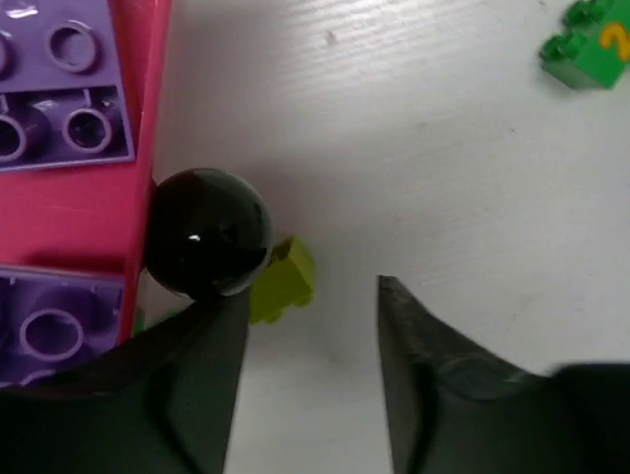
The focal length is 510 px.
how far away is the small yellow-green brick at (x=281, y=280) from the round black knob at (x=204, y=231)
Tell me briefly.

About 10.9cm.

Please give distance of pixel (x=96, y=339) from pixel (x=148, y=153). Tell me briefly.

Straight line: 4.0cm.

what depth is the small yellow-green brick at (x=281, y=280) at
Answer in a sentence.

It's roughly 21.3cm from the lens.

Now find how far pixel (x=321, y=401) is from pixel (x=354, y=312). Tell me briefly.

Approximately 5.4cm.

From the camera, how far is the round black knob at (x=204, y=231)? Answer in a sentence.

It's roughly 10.6cm from the lens.

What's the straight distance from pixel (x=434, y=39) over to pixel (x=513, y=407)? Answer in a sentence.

I get 19.8cm.

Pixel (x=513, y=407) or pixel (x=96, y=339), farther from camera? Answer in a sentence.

The farther one is pixel (x=96, y=339).

